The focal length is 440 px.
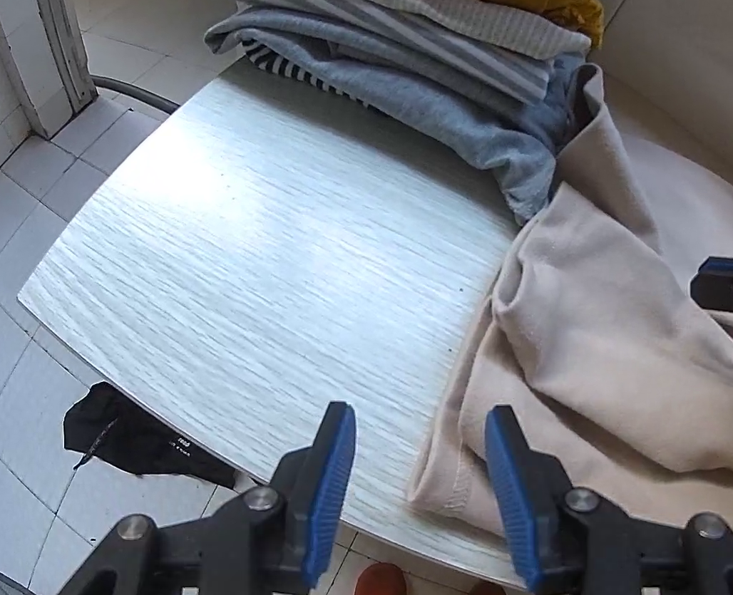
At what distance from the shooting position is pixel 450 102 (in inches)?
8.11

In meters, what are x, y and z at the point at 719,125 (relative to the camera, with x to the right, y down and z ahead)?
(0.326, -0.167, 0.289)

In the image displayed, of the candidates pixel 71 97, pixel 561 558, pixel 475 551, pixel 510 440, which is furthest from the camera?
pixel 71 97

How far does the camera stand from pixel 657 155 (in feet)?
0.875

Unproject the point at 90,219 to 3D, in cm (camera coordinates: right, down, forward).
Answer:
(-14.0, -3.8, 18.6)

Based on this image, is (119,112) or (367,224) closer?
(367,224)

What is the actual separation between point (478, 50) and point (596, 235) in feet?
0.359

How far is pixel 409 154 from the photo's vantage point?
22.8cm

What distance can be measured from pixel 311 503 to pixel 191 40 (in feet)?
6.070

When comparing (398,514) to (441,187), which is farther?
(441,187)

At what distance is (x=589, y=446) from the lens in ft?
0.506

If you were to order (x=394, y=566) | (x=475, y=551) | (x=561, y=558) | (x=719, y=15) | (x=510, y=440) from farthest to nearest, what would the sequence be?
(x=394, y=566) → (x=719, y=15) → (x=475, y=551) → (x=510, y=440) → (x=561, y=558)

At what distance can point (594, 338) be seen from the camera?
0.173 m

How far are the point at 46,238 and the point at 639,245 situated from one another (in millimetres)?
1361

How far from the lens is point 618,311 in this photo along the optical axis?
0.590 ft

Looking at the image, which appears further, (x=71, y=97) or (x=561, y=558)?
(x=71, y=97)

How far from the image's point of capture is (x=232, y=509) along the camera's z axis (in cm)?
7.4

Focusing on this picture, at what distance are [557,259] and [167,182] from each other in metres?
0.194

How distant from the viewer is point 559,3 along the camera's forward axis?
17.1cm

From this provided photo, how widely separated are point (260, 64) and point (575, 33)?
17.9 centimetres

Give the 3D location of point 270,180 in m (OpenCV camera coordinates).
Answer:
(-0.048, -0.058, 0.209)

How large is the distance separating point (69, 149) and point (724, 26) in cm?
159.2

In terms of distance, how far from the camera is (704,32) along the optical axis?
0.760 ft
